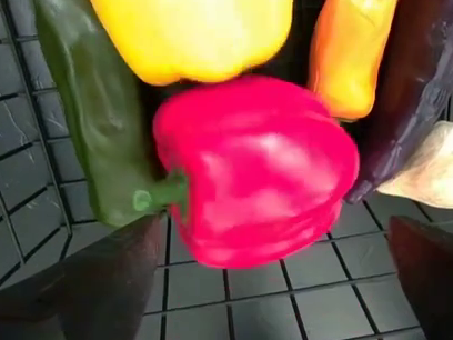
1. Would you say the yellow pepper at x=190, y=20 is left or right of the gripper?
1: right
2: left
2
2. Robot self-check: advance 0.036 m in gripper direction; still short of the white garlic?
1: Yes
2: No
1
3. After a 0.06 m push forward along its pointing axis, is the end effector still shy of the orange carrot?
1: Yes
2: No
1
4. To point the jaws dead-on at the orange carrot, how much should they move horizontally and vertically in the end effector's frame?
1: 0.037 m left / 0.054 m down
2: 0.037 m left / 0.054 m up
3: 0.037 m right / 0.054 m down
4: 0.037 m right / 0.054 m up
4
5. The red pepper at x=251, y=171: how do the jaws need to move on all three axes to get there?
0.010 m left / 0.012 m up / 0.024 m forward
6. Along the hand's own axes, what displacement gets it to the purple eggplant?
1: 0.071 m right / 0.044 m up / 0.074 m forward
2: 0.071 m left / 0.044 m up / 0.074 m forward
3: 0.071 m left / 0.044 m down / 0.074 m forward
4: 0.071 m right / 0.044 m down / 0.074 m forward
1
7. From this vantage point, how far off is the green cucumber?
1: 0.156 m
2: 0.624 m
3: 1.248 m
4: 0.312 m
1
